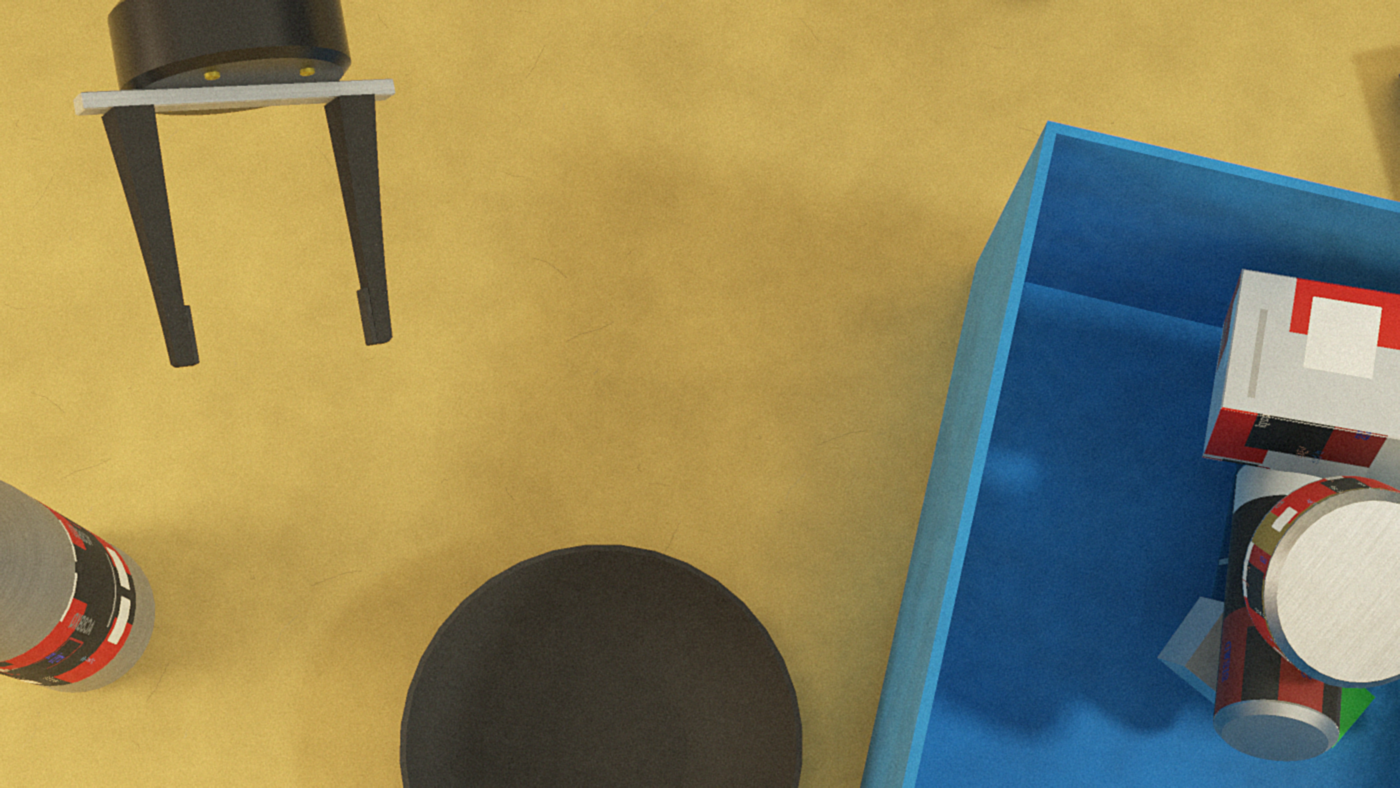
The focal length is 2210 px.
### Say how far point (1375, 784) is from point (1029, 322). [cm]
approx. 28.3 cm

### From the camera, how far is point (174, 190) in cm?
approx. 113.7 cm

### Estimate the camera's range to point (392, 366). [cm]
approx. 111.9 cm

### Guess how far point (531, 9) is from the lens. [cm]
approx. 116.1 cm

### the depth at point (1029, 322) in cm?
approx. 112.5 cm

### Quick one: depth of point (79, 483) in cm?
approx. 110.4 cm

